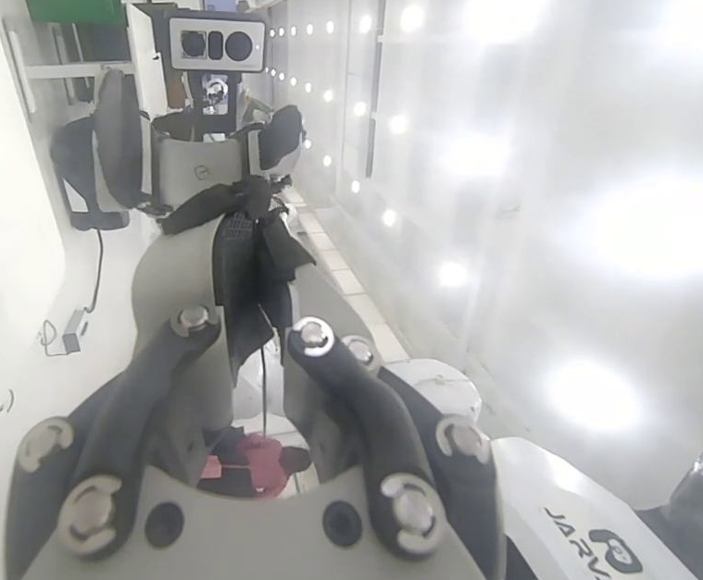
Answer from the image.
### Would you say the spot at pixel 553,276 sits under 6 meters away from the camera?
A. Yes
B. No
A. Yes

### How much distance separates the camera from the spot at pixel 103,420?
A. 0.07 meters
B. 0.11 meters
A. 0.07 meters

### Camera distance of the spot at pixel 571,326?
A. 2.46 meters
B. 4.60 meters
B. 4.60 meters

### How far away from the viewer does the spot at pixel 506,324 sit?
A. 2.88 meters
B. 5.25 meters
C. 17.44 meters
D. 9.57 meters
B. 5.25 meters

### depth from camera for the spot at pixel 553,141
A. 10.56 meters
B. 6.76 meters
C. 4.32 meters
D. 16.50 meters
C. 4.32 meters

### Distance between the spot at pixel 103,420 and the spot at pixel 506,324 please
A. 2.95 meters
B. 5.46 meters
B. 5.46 meters

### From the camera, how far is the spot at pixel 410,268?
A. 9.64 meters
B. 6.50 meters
B. 6.50 meters

